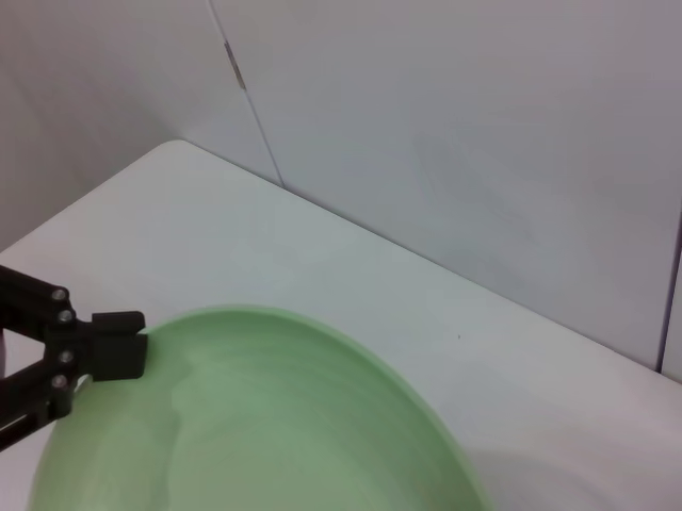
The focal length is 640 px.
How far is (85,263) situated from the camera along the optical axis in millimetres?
669

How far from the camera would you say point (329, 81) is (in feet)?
1.561

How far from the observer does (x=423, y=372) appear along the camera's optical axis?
18.77 inches

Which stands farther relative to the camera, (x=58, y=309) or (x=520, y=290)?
(x=520, y=290)

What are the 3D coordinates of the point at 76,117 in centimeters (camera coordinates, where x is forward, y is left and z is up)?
(95.6, 39.9, 20.5)

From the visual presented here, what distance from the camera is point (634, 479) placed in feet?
1.279

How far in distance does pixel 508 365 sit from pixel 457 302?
7.2 cm

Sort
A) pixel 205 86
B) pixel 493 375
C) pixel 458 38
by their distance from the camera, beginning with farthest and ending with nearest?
1. pixel 205 86
2. pixel 493 375
3. pixel 458 38

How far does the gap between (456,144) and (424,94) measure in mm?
39

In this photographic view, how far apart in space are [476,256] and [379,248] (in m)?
0.111

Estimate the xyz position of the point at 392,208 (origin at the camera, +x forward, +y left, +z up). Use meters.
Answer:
(0.538, -0.037, 0.041)

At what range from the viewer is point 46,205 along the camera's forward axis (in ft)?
3.240

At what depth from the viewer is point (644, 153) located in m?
0.321

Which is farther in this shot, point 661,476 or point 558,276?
point 558,276

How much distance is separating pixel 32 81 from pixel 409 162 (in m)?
0.666

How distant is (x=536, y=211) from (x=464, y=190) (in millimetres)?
58

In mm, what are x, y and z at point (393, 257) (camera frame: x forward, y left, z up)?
(570, -40, 0)

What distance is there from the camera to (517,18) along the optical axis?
320 millimetres

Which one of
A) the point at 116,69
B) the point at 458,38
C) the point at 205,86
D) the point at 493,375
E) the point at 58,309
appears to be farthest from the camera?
the point at 116,69

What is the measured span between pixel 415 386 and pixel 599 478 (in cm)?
13.4

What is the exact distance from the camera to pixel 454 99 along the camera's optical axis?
1.284ft

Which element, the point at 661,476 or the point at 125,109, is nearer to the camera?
the point at 661,476

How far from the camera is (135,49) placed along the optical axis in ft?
2.247
